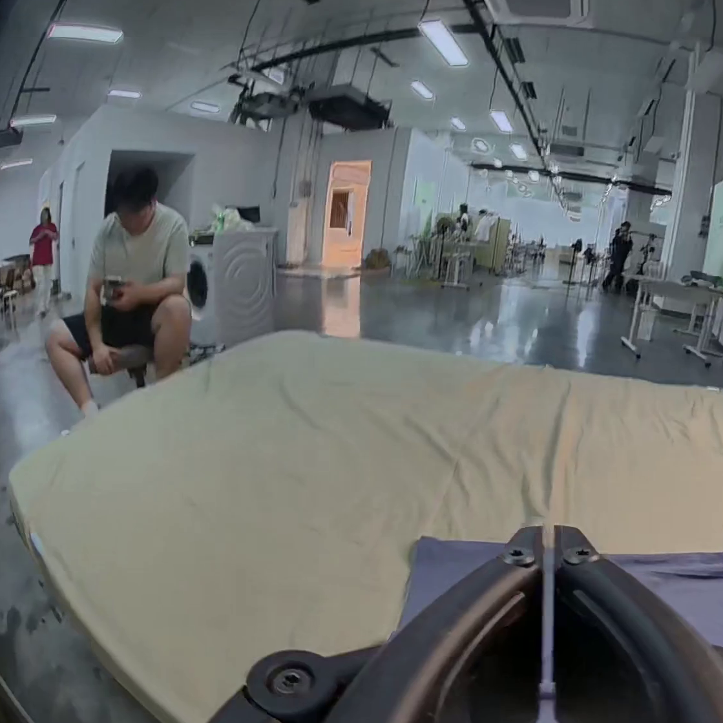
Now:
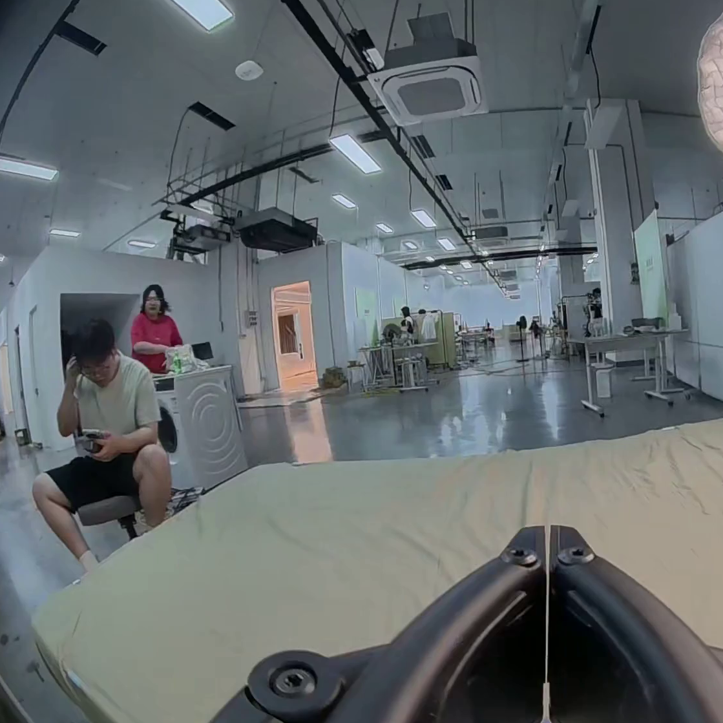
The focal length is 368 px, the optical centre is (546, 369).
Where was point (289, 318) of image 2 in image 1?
[344, 195]
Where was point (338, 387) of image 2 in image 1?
[381, 269]
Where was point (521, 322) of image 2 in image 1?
[577, 245]
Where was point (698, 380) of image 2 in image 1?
out of view
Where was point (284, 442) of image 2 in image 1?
[316, 312]
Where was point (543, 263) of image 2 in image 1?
[611, 193]
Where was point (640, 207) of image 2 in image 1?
out of view
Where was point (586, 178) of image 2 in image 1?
[677, 119]
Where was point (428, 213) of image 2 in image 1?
[506, 116]
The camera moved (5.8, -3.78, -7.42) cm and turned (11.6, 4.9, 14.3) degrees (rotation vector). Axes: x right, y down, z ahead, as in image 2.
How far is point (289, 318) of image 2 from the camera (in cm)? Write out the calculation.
In image 1: (344, 195)
Lens distortion: too large to triangulate
Depth by eye ≈ 637.6 cm
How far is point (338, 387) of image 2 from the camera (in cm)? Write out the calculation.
In image 1: (381, 269)
Lens distortion: too large to triangulate
Depth by eye ≈ 619.9 cm
